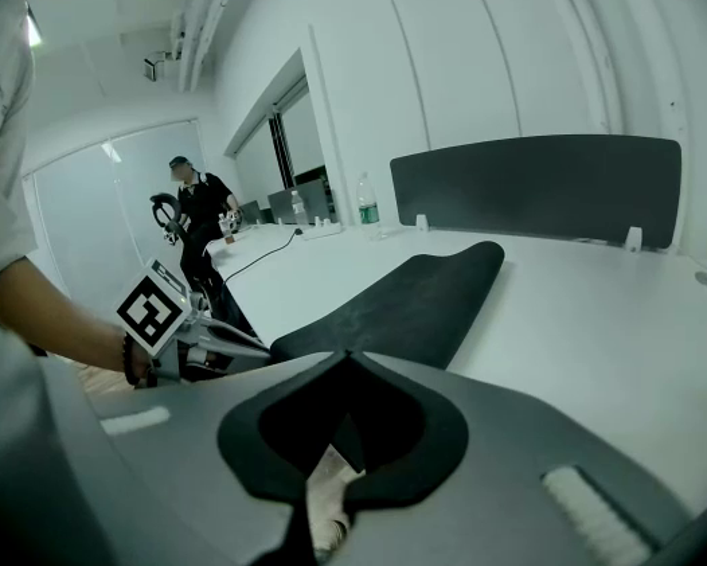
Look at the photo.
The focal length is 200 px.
1. Is the point at (282, 170) located more distant from the camera compared to the point at (463, 326)?
Yes.
2. How far away does the point at (213, 105) sit from the point where this was shot? Use m.
Approx. 1.74 m.
3. What's the distance from my viewpoint to the point at (243, 348)? Use m.
Approx. 0.23 m.
4. What's the distance to the point at (250, 199) from the camera position? Use m.
Approx. 2.31 m.
5. does the camera sit more than 0.6 m from the point at (527, 164)
No.
6. What depth does the camera see the point at (242, 102) at? Use m.
Approx. 1.25 m.
7. How far from the point at (250, 199) is the point at (243, 348)? Use m.
Approx. 2.65 m.
